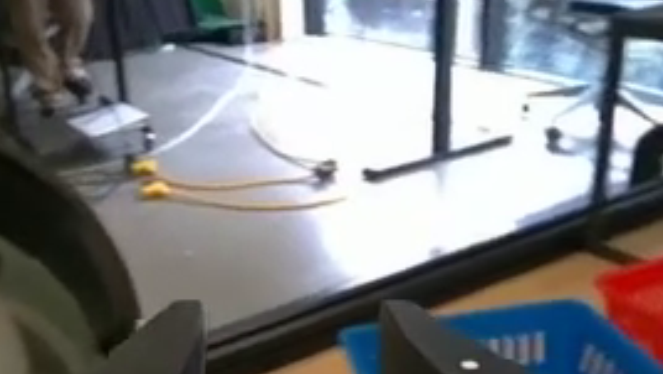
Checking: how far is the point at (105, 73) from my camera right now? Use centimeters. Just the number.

391.8

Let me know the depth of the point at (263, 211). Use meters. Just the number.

2.748

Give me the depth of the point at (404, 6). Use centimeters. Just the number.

469.3

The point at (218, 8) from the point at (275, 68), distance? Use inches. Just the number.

38.1

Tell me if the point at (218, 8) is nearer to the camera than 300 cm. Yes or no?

No

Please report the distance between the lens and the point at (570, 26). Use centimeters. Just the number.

395.4

